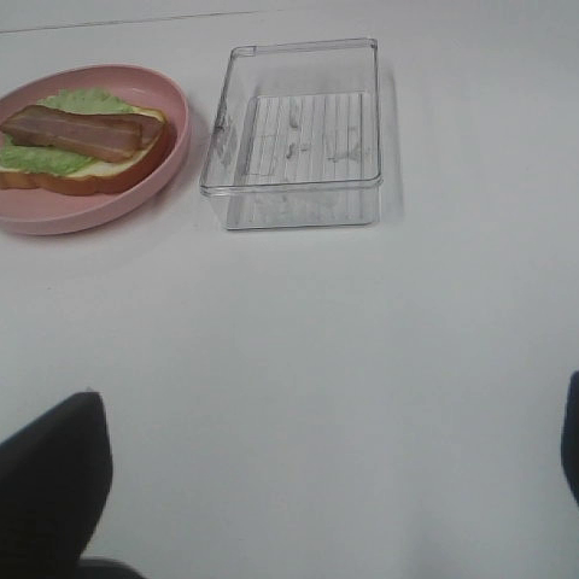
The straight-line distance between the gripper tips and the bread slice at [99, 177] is 42.1 cm.
